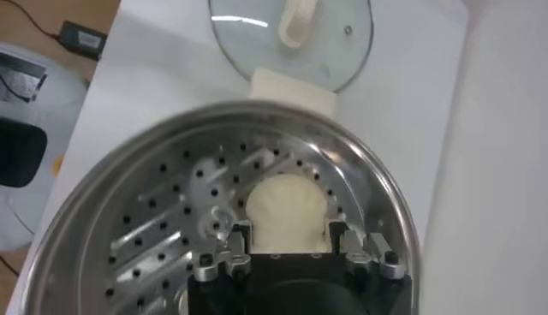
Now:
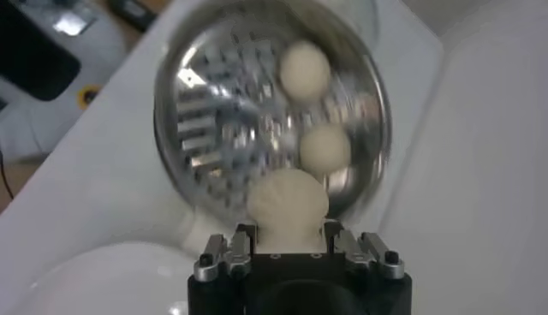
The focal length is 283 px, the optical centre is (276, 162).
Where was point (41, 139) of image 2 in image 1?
[30, 224]
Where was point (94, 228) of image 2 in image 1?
out of view
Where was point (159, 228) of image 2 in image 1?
out of view
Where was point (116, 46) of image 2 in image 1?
[77, 100]
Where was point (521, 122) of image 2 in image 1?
out of view
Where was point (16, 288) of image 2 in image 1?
out of view
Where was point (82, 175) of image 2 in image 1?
out of view
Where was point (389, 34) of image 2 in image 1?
[390, 25]
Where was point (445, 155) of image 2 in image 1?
[491, 183]
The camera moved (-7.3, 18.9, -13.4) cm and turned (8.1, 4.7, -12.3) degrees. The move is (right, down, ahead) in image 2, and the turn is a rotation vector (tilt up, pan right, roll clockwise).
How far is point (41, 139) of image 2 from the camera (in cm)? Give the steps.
Same point in image 1: (30, 224)
Lens distortion: small
Corrected for the turn = (30, 224) rotated by (-8.1, -4.7, 12.3) degrees = (-36, 210)
Parallax in x = -36 - 41 = -77 px
Pixels from centre = -36 - 276 = -312 px
Depth = (focal length * move right - pixels from centre * move ahead) / parallax = (283 * (-7.3) - (-312) * (-13.4)) / (-77) = (-2065.9 - 4180.8) / (-77) = -6246.7 / (-77) = 81.1 cm
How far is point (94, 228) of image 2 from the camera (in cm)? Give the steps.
Same point in image 1: out of view, so can't triangulate
Depth: about 42.4 cm
